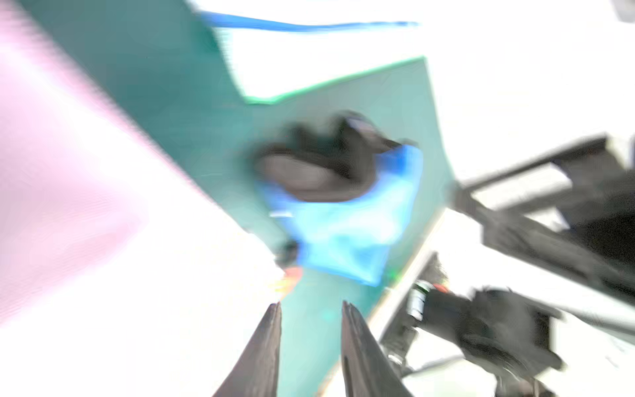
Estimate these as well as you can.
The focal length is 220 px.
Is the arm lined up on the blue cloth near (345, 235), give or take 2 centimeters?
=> Nope
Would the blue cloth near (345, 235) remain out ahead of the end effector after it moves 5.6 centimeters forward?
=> Yep
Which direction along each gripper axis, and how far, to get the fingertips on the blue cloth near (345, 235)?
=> Right: 2.7 centimeters / down: 3.4 centimeters / forward: 10.2 centimeters
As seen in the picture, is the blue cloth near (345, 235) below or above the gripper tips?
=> Above
